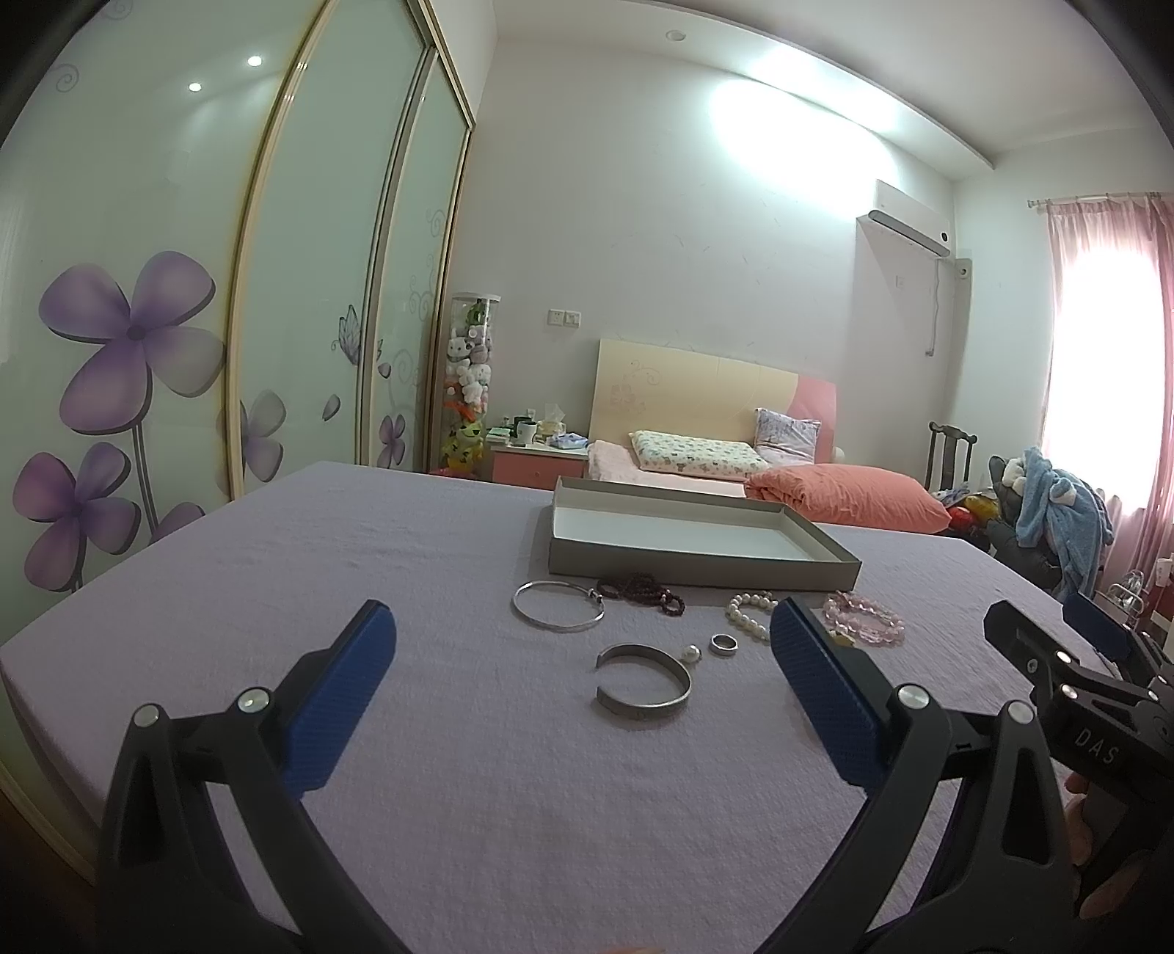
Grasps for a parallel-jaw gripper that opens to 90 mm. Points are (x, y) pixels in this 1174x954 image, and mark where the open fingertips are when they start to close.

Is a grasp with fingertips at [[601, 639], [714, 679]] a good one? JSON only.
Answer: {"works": false, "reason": "slips"}

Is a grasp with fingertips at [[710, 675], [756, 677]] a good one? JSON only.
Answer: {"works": false, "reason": "misses"}

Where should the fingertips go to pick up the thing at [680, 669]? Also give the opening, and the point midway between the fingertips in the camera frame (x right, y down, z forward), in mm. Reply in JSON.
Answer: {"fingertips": [[578, 665], [705, 694]], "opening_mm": 85, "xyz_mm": [36, 130, 267]}

